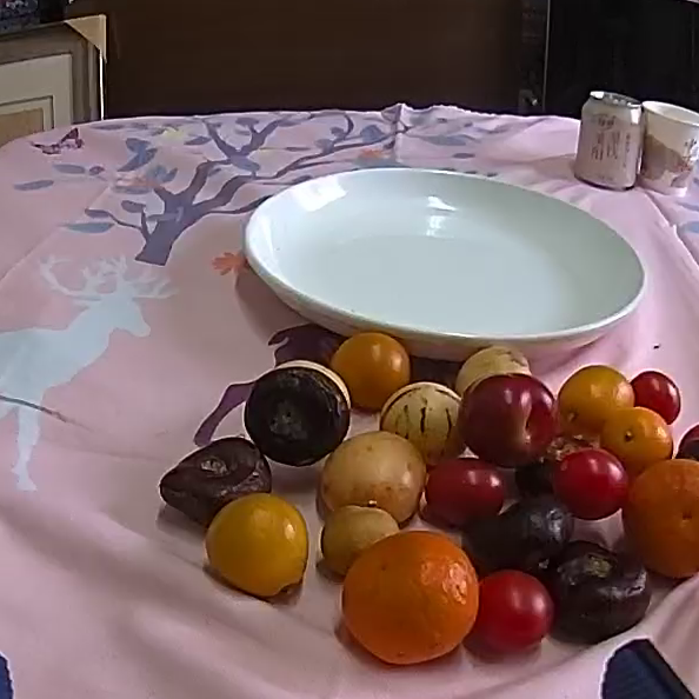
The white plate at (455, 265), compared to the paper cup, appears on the left side in the image.
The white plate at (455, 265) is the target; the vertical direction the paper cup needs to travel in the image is down.
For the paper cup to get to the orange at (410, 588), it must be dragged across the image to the left.
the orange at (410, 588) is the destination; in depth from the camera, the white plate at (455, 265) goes closer
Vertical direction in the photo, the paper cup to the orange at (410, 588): down.
